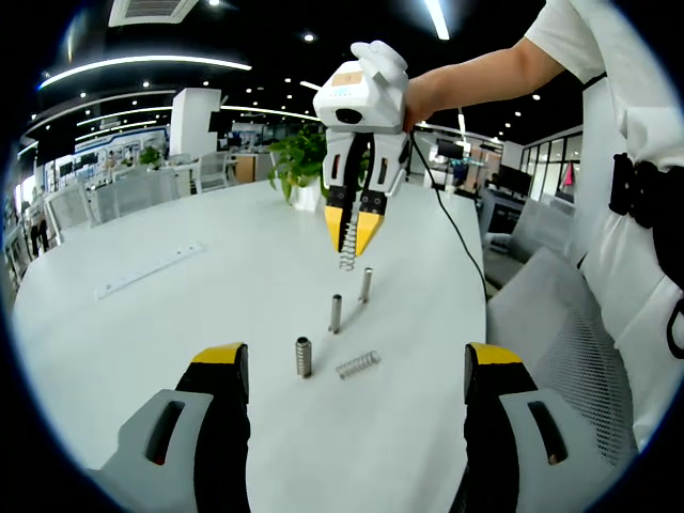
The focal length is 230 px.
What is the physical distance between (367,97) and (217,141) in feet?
20.252

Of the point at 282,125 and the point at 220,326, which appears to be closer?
the point at 220,326

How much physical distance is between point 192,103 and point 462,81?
6.138 meters

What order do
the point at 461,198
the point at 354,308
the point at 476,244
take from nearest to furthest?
the point at 354,308, the point at 476,244, the point at 461,198

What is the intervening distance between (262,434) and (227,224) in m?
0.560

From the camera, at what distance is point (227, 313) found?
11.09 inches

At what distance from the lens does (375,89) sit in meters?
0.138

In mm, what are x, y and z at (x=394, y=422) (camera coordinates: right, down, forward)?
(43, 172, 174)

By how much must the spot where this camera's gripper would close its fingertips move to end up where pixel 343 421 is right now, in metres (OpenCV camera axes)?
(-0.011, 0.108, 0.057)

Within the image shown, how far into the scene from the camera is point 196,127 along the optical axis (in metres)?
3.901

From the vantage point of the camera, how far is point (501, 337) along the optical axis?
0.281 m

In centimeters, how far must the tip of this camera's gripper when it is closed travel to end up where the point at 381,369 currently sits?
15.0

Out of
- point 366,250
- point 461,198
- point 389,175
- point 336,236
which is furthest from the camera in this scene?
point 461,198

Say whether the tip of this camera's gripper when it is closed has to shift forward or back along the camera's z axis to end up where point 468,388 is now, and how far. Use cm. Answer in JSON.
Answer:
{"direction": "back", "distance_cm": 3.8}

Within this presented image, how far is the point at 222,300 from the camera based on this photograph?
11.92 inches

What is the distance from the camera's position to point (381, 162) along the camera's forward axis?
0.663ft

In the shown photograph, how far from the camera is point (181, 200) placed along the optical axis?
2.561 feet

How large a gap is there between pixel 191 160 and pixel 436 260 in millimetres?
3795

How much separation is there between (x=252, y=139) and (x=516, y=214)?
21.257ft

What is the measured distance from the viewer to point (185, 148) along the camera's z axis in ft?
12.703

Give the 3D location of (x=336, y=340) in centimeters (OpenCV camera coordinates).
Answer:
(-2.0, 11.6, 27.4)

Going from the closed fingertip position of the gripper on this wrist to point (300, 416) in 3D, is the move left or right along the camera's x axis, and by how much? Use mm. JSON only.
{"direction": "left", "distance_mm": 53}

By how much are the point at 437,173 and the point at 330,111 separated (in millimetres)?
4919

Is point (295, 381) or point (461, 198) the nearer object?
point (295, 381)

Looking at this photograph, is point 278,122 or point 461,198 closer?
point 461,198

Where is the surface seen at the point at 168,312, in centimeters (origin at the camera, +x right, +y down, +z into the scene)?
(-27.7, 9.5, 24.9)

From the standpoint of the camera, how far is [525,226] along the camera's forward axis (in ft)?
4.225
